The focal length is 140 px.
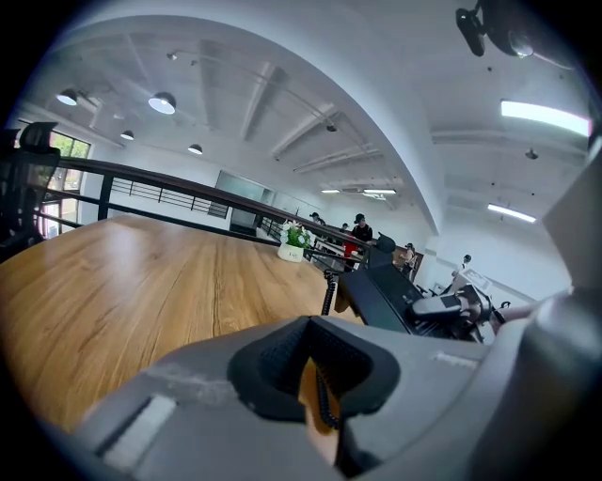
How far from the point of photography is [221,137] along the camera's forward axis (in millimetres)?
3834

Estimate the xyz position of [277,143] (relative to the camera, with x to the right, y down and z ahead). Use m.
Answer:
(-0.847, -3.345, 4.163)

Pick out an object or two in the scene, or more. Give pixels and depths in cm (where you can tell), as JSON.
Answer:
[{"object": "telephone", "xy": [381, 297], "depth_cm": 19.3}, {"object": "table", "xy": [141, 272]}]

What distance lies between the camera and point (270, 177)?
195.62 inches

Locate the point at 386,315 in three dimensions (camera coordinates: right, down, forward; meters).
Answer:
(0.116, 0.102, 0.171)

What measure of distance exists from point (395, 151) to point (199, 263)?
6.888 ft

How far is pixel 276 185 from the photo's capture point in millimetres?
5108

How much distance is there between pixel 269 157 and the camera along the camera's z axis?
476.6cm

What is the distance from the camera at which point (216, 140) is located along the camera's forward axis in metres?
3.802

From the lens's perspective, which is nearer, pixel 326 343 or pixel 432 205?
pixel 326 343

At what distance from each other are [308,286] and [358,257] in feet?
5.779

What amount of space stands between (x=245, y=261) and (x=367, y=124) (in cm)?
171.4

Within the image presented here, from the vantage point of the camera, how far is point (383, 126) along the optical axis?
116.1cm

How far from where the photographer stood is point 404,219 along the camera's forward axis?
14.262ft

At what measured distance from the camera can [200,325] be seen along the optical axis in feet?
0.594

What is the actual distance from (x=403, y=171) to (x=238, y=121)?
15.004ft

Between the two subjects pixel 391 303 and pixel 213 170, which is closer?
pixel 391 303

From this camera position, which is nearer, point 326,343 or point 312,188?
point 326,343
